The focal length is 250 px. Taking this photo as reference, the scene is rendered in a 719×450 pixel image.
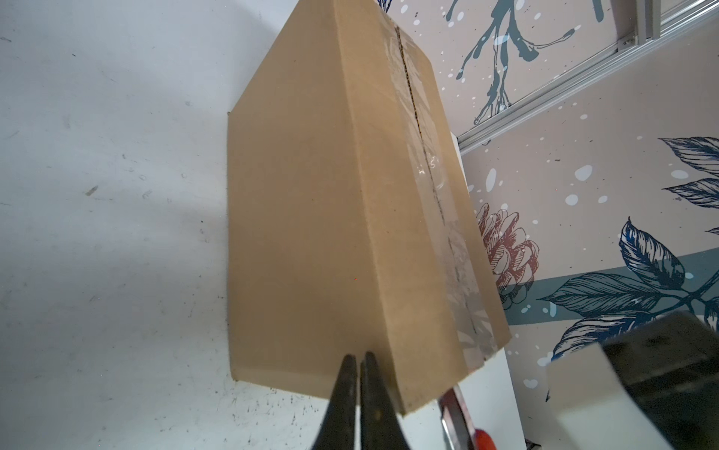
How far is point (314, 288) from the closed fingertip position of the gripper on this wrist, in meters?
0.04

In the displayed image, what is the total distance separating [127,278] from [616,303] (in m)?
0.73

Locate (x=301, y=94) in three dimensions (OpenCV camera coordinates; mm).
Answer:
(-33, -69, 148)

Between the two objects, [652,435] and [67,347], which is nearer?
[652,435]

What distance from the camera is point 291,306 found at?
0.436ft

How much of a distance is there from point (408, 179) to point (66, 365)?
21.5cm

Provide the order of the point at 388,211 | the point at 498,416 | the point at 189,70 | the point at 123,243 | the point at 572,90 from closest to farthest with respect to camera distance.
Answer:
the point at 388,211 → the point at 123,243 → the point at 189,70 → the point at 498,416 → the point at 572,90

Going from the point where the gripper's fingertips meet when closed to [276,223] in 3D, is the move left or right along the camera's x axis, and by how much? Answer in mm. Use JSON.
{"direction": "left", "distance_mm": 49}

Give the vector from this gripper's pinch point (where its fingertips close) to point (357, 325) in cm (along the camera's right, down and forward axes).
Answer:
(0.1, -1.3, 0.2)

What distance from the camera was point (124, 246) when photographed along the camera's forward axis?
175 millimetres

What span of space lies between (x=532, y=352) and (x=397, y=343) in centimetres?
65.4

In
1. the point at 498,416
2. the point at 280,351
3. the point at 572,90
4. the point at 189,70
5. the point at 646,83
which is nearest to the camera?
the point at 280,351

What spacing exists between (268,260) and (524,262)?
65.5cm

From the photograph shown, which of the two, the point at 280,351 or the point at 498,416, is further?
the point at 498,416

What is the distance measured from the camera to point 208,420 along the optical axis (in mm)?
177

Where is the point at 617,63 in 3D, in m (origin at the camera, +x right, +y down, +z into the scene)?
(0.584, -0.328, 0.566)

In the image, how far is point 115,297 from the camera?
0.16 meters

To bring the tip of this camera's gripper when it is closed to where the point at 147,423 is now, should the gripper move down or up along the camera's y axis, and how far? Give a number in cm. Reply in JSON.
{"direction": "down", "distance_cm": 6.9}

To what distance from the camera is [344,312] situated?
102 mm

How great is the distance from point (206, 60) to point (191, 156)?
0.363 ft

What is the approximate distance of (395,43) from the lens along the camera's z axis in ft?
0.56

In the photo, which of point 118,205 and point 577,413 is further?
point 118,205

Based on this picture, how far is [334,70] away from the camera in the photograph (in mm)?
126

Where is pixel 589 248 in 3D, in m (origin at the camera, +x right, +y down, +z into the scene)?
(0.488, 0.057, 0.530)

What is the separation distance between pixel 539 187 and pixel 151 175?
75.4 centimetres

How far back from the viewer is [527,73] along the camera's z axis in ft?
2.06

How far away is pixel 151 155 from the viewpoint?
0.20 m
